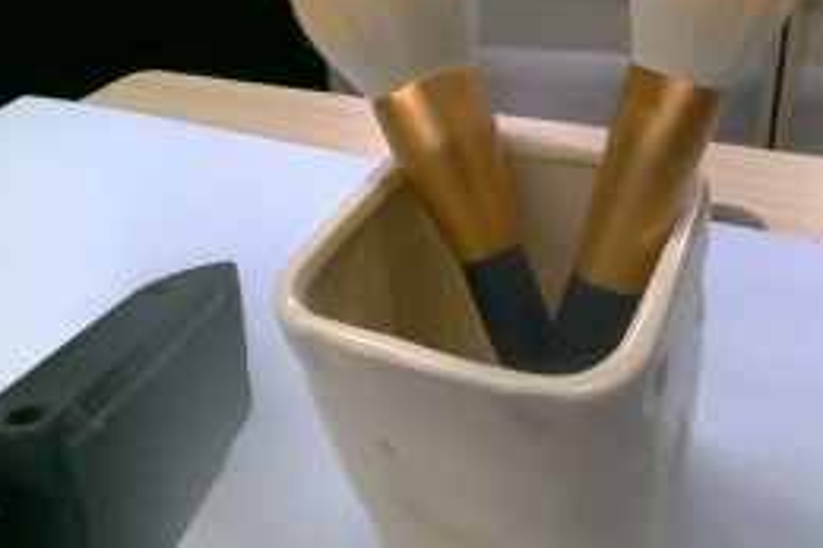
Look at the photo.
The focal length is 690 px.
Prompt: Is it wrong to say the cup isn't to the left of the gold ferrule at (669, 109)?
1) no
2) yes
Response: 2)

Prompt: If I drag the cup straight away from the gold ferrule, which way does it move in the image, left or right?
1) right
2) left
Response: 2)

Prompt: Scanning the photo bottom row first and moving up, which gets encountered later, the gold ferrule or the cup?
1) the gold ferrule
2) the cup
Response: 1)

